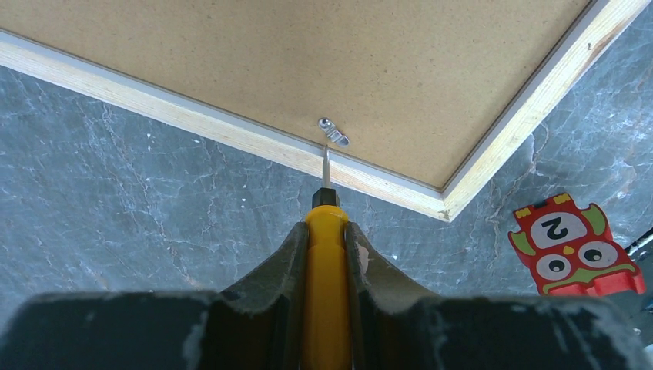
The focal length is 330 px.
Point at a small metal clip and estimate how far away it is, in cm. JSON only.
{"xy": [336, 136], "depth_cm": 19.7}
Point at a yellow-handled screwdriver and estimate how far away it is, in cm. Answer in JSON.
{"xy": [327, 334], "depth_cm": 9.3}
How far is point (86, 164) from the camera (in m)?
0.24
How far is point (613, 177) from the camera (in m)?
0.21
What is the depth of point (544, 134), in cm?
19.8
